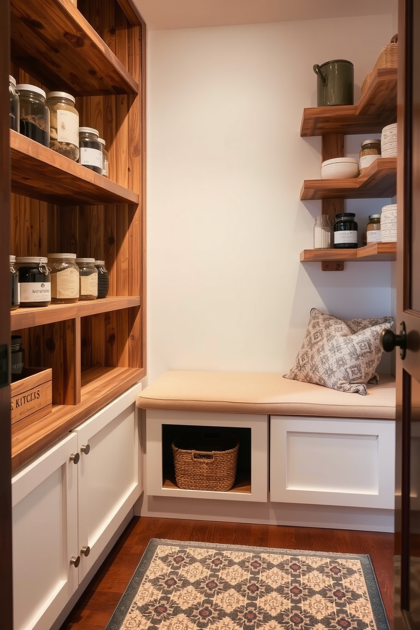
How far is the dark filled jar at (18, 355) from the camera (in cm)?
152.1
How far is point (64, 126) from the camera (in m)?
1.656
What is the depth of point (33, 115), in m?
1.429
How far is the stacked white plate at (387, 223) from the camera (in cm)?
200.2
